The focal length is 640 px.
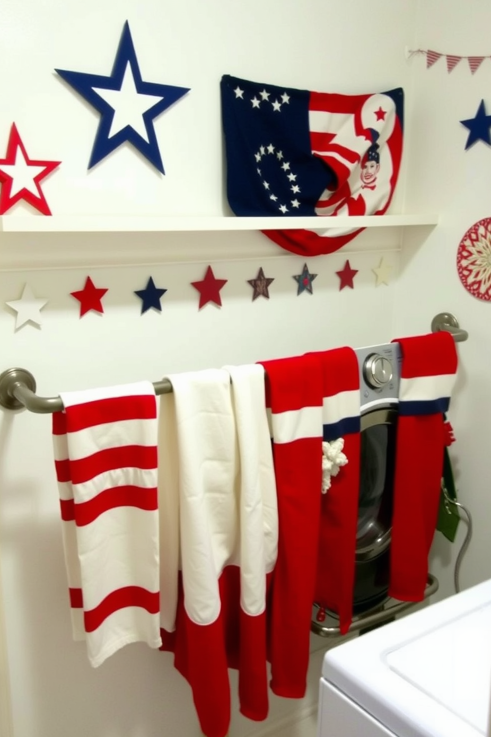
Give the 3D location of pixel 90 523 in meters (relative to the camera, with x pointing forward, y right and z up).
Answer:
(1.04, -0.25, -0.25)

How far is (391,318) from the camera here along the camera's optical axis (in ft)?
5.76

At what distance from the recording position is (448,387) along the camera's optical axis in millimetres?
1430

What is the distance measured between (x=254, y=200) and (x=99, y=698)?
1.12 metres

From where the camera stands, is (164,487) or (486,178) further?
(486,178)

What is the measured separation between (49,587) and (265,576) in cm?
43

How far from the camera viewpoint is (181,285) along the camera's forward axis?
1351mm

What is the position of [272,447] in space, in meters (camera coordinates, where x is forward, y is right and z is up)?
(1.22, 0.05, -0.15)

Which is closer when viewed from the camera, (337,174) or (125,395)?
(125,395)

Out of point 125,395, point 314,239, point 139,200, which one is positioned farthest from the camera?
point 314,239

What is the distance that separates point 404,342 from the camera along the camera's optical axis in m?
1.38

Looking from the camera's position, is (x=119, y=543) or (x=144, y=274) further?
(x=144, y=274)

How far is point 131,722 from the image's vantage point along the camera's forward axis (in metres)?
1.45

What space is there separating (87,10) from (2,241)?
0.44m

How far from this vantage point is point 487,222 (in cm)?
149

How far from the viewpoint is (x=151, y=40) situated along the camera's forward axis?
120 centimetres

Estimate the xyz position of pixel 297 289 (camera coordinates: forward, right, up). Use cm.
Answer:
(153, 12, 19)

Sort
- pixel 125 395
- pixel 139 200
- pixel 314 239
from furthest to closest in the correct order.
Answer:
pixel 314 239 → pixel 139 200 → pixel 125 395

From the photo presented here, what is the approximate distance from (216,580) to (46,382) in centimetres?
49

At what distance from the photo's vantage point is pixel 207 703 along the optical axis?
3.92ft

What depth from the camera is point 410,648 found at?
968 mm

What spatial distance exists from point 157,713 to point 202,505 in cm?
68

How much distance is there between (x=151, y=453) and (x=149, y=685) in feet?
2.32
